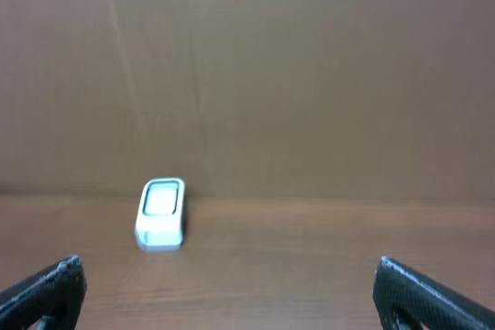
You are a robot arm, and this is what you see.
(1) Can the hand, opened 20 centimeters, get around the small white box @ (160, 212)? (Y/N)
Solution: Y
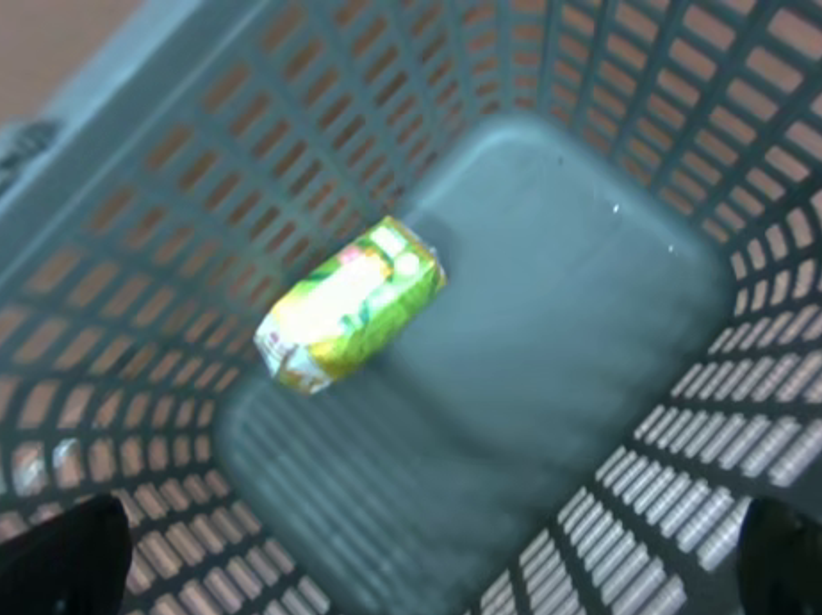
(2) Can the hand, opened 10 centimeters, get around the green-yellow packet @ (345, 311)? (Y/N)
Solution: Y
